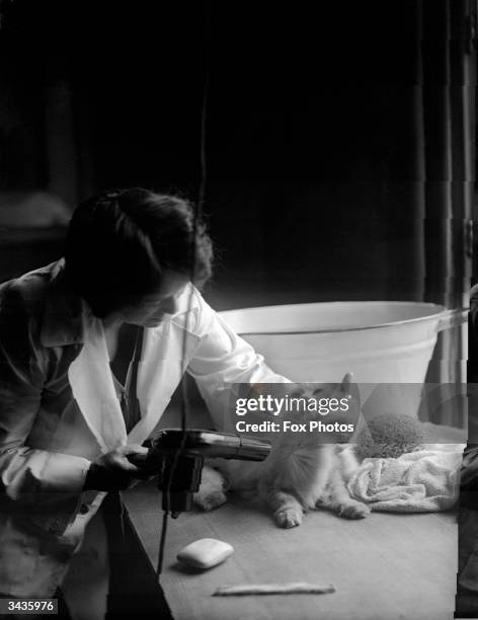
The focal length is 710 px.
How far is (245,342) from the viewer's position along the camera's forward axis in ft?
4.89

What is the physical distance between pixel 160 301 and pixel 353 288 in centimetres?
41

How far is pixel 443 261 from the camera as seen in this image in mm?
1533

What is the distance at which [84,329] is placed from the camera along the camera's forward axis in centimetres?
146

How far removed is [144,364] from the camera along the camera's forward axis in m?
1.48

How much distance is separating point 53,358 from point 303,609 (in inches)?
28.0

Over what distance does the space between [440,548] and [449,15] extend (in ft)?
3.61

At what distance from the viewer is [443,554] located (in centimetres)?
147

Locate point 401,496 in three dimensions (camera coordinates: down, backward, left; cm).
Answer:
(39, -149, -34)

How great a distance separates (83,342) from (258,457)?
437 mm

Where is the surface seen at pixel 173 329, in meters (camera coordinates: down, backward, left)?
(0.04, -1.47, 0.14)

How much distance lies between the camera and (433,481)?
1514mm

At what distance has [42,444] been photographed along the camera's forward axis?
1.44 m

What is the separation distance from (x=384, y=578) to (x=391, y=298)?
0.57 metres

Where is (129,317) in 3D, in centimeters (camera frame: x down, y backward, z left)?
(2, -145, 22)

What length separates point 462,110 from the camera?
1500mm

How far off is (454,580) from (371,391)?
425mm

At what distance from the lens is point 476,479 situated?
1.54 metres
